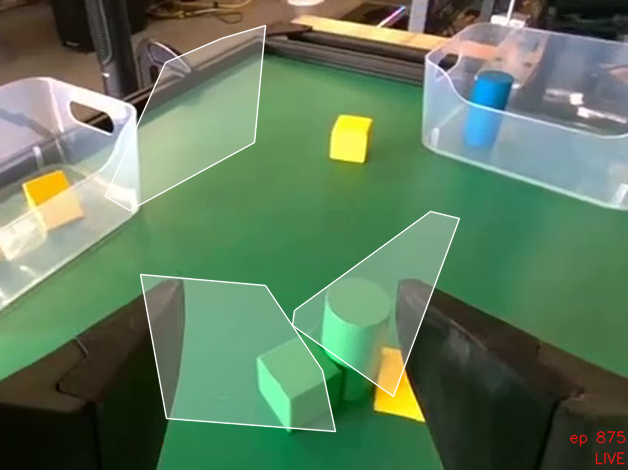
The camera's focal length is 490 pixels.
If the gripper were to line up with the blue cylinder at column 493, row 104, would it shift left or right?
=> right
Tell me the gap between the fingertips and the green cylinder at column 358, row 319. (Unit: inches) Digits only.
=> 4.7
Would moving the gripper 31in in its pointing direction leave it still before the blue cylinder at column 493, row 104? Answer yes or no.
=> no
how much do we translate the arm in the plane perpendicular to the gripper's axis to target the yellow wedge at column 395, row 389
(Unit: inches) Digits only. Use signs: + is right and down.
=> (2.5, 4.3)
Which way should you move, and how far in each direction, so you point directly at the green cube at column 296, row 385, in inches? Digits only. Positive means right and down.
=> (0.4, 3.8)
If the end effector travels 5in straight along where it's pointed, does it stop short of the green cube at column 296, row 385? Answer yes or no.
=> no
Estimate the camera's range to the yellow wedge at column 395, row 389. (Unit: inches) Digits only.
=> 9.7
